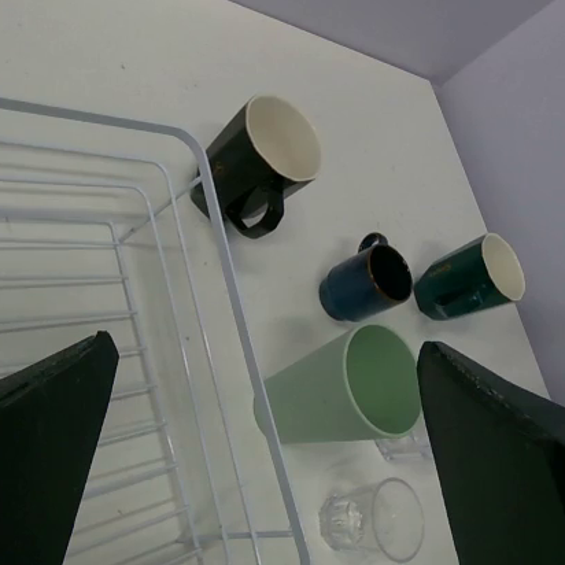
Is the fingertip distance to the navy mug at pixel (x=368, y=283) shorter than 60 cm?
yep
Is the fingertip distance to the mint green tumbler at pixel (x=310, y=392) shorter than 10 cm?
nope
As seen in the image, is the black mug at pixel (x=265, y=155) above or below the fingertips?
above
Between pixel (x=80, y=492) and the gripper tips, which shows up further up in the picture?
the gripper tips
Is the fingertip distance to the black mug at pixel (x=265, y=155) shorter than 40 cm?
yep
